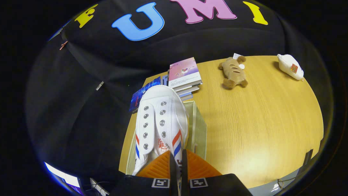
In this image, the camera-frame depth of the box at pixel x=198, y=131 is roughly 25.2 cm.
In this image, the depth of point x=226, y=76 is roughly 47.1 cm.
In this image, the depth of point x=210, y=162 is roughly 28.3 cm.
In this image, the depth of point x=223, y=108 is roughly 41.0 cm.
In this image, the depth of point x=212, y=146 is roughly 32.5 cm.
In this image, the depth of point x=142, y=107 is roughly 17.0 cm.
